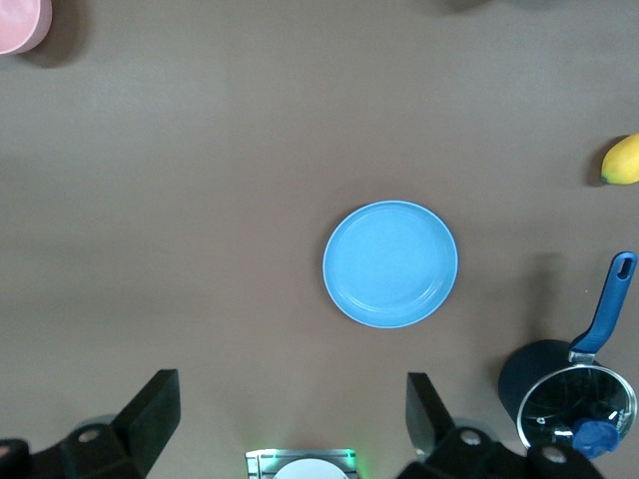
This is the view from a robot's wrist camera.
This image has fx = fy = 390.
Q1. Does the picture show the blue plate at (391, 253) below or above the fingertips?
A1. In the picture, the blue plate at (391, 253) is above the fingertips.

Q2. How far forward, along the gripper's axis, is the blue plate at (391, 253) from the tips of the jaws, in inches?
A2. Looks like 16.5 in.

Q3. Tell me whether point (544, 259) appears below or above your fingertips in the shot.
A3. Point (544, 259) appears above the fingertips in the shot.

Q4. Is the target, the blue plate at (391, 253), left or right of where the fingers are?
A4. My answer: right.

